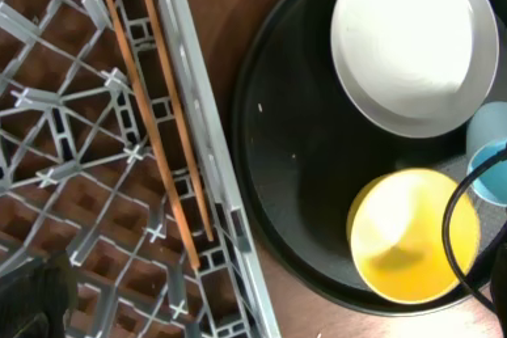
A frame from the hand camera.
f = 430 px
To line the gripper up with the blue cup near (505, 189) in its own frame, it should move 19.1 centimetres right and 14.5 centimetres down.
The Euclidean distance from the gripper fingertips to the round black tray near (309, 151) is 30.7 centimetres.
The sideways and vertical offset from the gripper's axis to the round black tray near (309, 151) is 2.2 centimetres right and 13.1 centimetres down.
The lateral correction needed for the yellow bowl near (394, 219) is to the right.
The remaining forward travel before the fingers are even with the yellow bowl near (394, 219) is 24.7 centimetres.
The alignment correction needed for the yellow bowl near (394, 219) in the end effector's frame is 10.2 centimetres right and 18.7 centimetres down.
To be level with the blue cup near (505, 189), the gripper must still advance 23.5 centimetres.
